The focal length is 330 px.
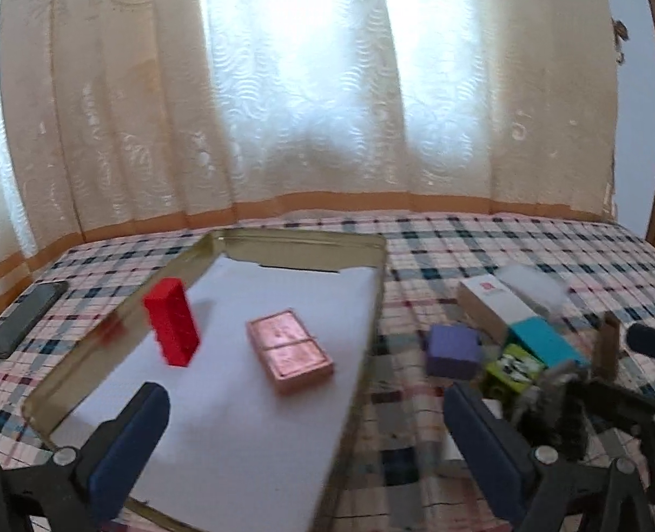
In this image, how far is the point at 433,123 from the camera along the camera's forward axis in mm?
449

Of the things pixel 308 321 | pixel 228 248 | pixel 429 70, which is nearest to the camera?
pixel 308 321

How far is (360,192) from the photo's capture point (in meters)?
0.51

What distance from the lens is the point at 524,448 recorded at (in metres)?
0.07

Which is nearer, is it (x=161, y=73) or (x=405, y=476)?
(x=405, y=476)

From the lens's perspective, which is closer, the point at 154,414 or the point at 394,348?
the point at 154,414

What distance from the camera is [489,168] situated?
48.5 cm

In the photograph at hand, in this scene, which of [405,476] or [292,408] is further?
[292,408]

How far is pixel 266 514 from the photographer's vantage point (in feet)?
0.43

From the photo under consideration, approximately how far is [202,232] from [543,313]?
475mm

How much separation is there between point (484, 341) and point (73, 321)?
1.389ft

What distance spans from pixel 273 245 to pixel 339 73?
10.65 inches

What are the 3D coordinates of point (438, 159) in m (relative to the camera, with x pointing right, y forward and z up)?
(0.175, 0.480, 0.168)

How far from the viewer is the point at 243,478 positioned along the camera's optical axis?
150 millimetres

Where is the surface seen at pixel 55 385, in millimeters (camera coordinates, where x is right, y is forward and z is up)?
(-185, 157, -79)

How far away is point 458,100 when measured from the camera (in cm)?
42.4

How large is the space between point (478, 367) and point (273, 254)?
0.24 m

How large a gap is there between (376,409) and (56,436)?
0.739 feet

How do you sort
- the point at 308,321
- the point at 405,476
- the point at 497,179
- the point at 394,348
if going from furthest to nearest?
the point at 497,179 → the point at 308,321 → the point at 394,348 → the point at 405,476

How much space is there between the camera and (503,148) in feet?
1.55

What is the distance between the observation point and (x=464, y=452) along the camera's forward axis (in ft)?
0.27

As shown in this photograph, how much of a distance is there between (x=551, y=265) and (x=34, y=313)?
0.67 meters

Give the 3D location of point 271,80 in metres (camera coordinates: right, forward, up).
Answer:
(-0.077, 0.429, 0.275)
